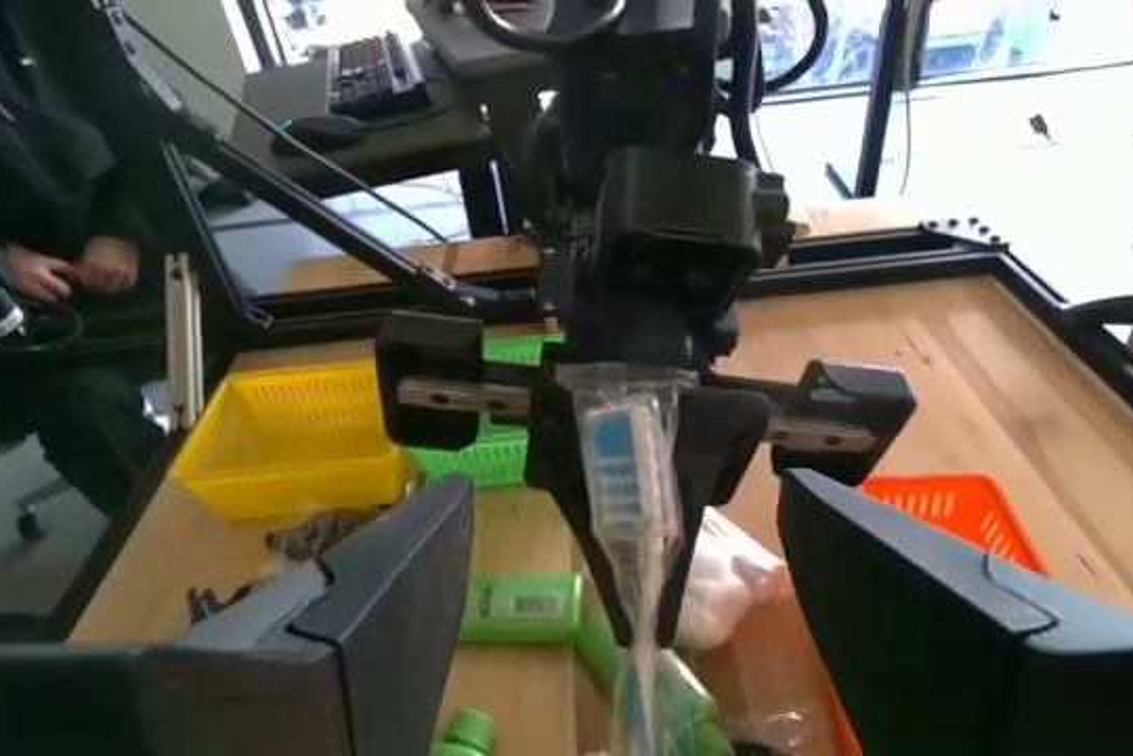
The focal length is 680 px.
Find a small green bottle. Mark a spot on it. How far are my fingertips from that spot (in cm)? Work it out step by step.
Where the fingertips would meet: at (638, 492), depth ≈ 10.9 cm
Small green bottle: at (525, 607), depth ≈ 37.3 cm
Forward = object depth - fingertip depth = 37.3 - 10.9 = 26.4 cm
Right of the fingertips ≈ -3.7 cm
Down from the fingertips ≈ 10.9 cm
Total distance = √(forward² + right² + down²) = √(26.4² + (-3.7)² + 10.9²) = 28.8 cm
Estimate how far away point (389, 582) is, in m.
0.068
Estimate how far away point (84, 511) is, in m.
1.631
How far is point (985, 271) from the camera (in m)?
0.625
